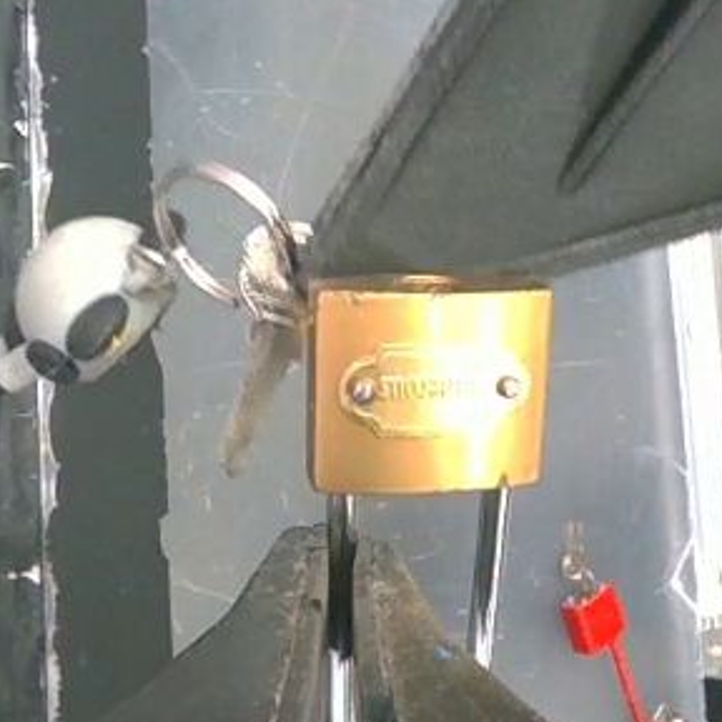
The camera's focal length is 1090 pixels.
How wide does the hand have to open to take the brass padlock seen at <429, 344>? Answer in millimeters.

30

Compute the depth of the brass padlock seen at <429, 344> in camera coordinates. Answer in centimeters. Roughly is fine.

13

